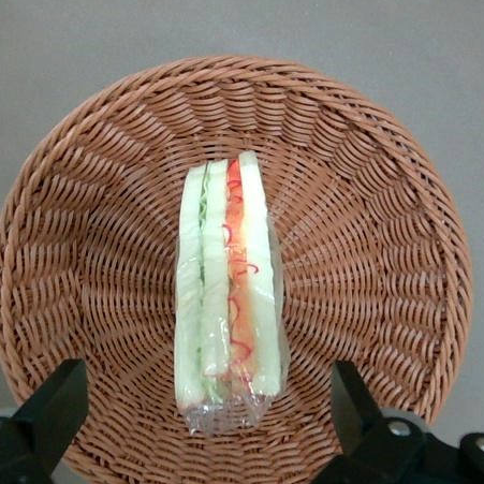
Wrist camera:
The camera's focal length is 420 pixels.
Prompt: Is the tool tip left of the basket seen at column 377, row 270?
(A) Yes
(B) No
Response: A

Prompt: How far in the gripper's pointing direction does the basket seen at column 377, row 270 lie beyond the fingertips?
(A) 8.8 centimetres
(B) 12.9 centimetres
Response: B

